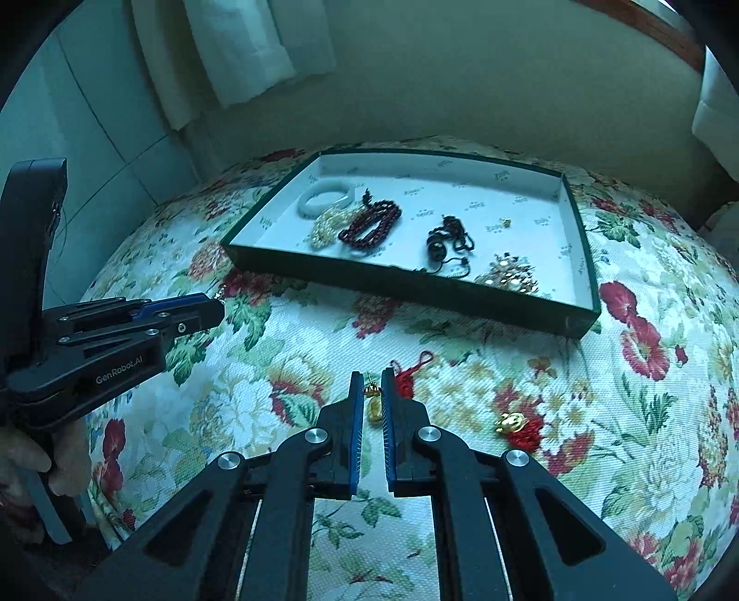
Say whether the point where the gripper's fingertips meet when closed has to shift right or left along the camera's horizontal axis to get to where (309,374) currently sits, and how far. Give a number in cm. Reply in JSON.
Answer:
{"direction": "left", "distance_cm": 4.6}

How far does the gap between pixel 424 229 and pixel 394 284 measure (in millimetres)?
93

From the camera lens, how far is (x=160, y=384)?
20.0cm

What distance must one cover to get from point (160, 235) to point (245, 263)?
294 millimetres

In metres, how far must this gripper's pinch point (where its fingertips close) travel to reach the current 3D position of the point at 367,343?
0.07

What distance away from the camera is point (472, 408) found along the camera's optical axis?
0.522 feet

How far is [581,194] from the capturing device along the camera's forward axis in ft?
1.03

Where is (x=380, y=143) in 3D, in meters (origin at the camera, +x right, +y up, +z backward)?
(0.014, 0.315, -0.472)

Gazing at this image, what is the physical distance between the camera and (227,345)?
0.22 m

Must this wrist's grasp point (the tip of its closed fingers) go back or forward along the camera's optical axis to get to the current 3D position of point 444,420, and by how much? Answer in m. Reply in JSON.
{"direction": "forward", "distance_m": 0.029}

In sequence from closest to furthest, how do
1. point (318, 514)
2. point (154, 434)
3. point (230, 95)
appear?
point (318, 514), point (154, 434), point (230, 95)

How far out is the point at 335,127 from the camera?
20.55 inches

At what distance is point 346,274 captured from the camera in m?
0.21

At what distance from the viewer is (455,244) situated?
24.2cm

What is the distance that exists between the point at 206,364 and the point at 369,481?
0.16 m

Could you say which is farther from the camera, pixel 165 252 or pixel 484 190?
pixel 165 252

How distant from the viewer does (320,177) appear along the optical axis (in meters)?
0.37

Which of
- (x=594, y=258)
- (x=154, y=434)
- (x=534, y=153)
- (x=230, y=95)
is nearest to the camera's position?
(x=154, y=434)

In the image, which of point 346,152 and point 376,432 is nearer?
point 376,432

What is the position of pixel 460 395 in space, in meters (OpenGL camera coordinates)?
(0.055, -0.054, -0.165)

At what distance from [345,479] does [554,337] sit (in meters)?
0.18

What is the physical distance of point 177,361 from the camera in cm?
21.3

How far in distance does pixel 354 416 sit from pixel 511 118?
58.0 cm

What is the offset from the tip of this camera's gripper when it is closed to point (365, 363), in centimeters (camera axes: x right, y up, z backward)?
(-0.6, 0.0, -6.0)

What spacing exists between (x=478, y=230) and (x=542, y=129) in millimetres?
386

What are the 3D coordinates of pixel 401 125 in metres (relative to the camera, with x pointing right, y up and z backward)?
(0.058, 0.376, -0.489)

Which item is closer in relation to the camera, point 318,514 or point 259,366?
point 318,514
